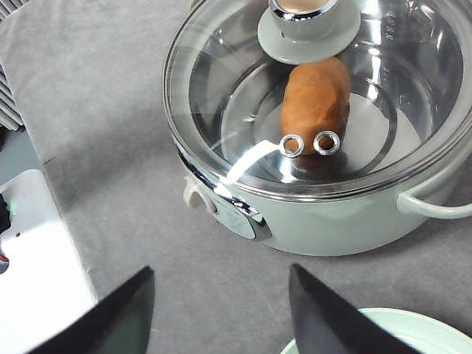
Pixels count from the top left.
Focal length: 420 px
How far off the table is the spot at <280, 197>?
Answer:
About 13.2 centimetres.
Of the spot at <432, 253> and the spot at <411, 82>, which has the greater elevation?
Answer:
The spot at <411, 82>.
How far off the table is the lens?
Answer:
About 38.5 centimetres.
